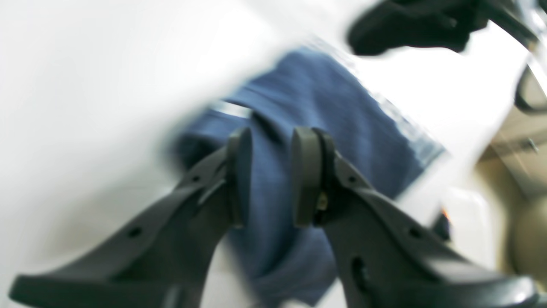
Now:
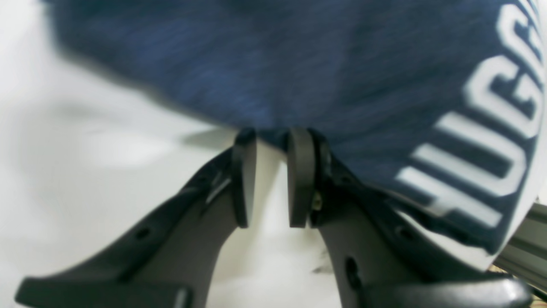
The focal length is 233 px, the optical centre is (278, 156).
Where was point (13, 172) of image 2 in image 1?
[39, 208]
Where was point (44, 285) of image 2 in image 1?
on the gripper
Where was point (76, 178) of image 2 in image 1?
[86, 218]
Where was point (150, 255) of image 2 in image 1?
on the gripper
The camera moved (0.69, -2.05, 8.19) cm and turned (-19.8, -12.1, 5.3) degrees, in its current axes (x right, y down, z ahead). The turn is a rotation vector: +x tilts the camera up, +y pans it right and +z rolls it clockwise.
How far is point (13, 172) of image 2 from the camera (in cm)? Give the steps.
Match in image 1: (39, 208)
Lens distortion: too large to triangulate
Depth ~ 11.8 cm
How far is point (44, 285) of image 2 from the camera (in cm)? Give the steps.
Match in image 1: it moves with the camera, so can't triangulate
Depth ~ 4.2 cm
